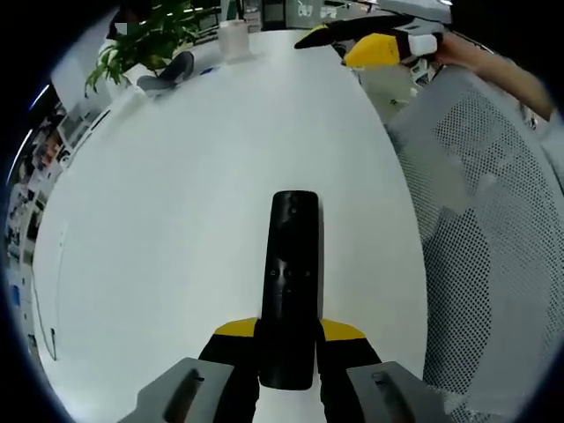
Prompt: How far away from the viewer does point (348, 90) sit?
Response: 0.256 meters

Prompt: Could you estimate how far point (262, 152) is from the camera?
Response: 0.188 meters

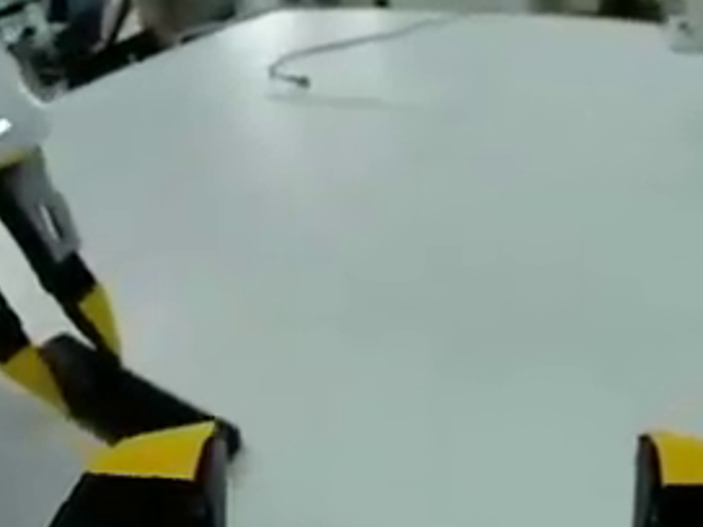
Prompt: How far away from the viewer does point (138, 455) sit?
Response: 0.098 meters

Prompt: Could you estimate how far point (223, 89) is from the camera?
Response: 0.737 meters

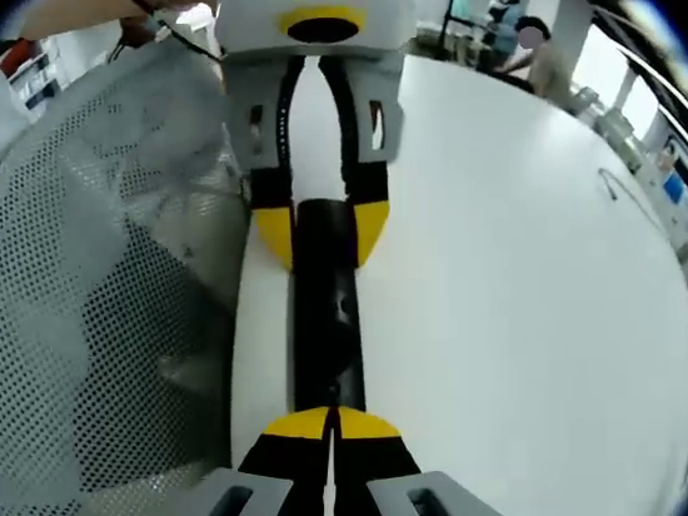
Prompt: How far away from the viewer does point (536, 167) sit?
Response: 0.284 meters

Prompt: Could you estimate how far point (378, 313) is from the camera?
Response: 0.161 meters

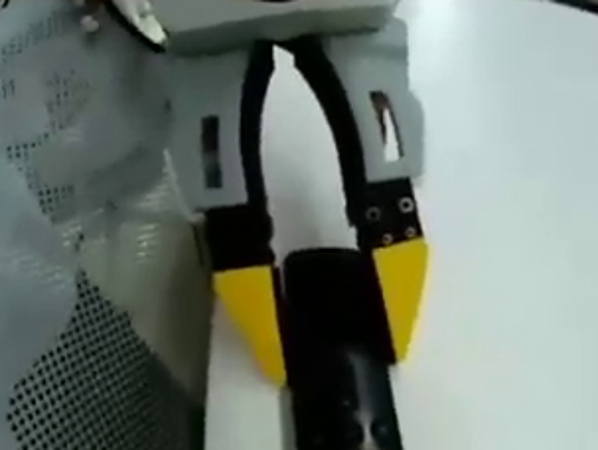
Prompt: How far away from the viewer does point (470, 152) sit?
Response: 0.253 meters

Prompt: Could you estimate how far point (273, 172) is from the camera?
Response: 0.251 meters

